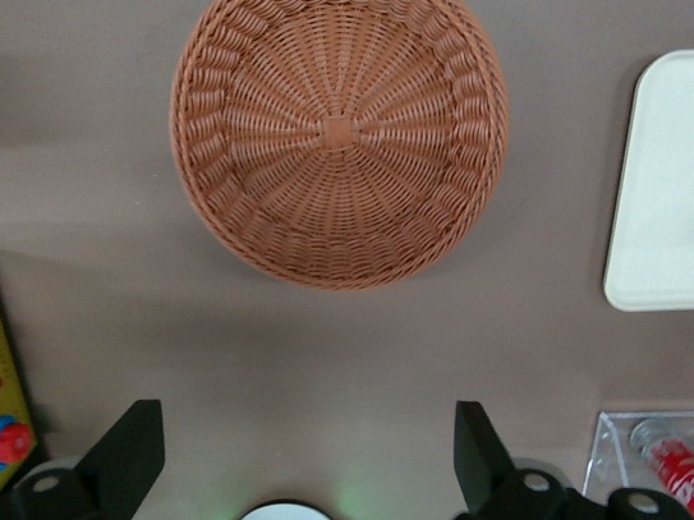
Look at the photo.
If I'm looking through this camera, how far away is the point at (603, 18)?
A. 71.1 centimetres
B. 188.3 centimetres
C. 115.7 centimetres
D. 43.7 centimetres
D. 43.7 centimetres
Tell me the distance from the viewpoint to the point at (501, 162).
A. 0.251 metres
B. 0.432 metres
B. 0.432 metres
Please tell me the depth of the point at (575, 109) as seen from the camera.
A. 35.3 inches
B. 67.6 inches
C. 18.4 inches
C. 18.4 inches
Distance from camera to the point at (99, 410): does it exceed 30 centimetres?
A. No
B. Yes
B. Yes
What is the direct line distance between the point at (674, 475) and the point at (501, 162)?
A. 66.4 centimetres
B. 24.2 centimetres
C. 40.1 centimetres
C. 40.1 centimetres
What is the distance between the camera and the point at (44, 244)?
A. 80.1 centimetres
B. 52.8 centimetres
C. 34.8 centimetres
B. 52.8 centimetres
